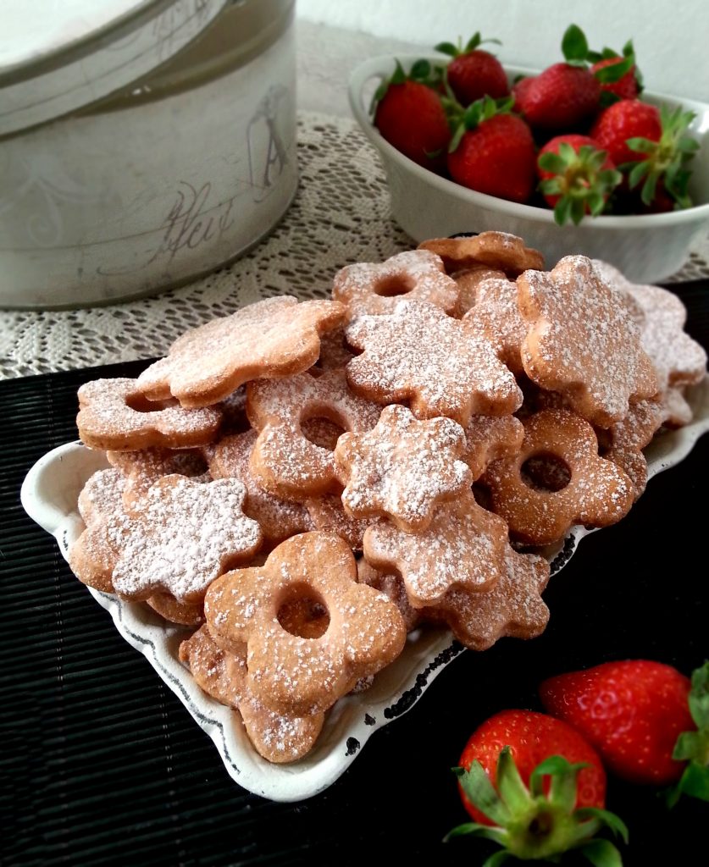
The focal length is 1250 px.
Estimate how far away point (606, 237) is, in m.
0.448
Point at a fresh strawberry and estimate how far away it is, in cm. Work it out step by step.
Position in the image: (534, 788)
Edges: (470, 736), (617, 858)
Apparent span = √((617 − 470)² + (858 − 736)²) = 191 px
True span ≈ 4.5 cm
Distance = focal length × true span ÷ apparent span = 1250 × 4.5 ÷ 191 = 29.5 cm
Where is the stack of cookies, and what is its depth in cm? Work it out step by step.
Position in the image: (374, 466)
Edges: (96, 588), (682, 315)
Apparent span = √((682 − 96)² + (588 − 315)²) = 646 px
True span ≈ 17.6 cm
Distance = focal length × true span ÷ apparent span = 1250 × 17.6 ÷ 646 = 34.1 cm
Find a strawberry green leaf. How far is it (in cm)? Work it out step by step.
Position in the image: (477, 832)
Edges: (449, 831), (505, 835)
Apparent span = √((505 − 449)² + (835 − 831)²) = 56 px
True span ≈ 1.3 cm
Distance = focal length × true span ÷ apparent span = 1250 × 1.3 ÷ 56 = 29.0 cm
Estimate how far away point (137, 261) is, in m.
0.445
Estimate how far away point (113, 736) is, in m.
0.338
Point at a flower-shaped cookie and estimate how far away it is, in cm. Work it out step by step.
Position in the image: (241, 350)
Edges: (141, 389), (344, 309)
Apparent span = √((344 − 141)² + (389 − 309)²) = 218 px
True span ≈ 6.1 cm
Distance = focal length × true span ÷ apparent span = 1250 × 6.1 ÷ 218 = 35.0 cm
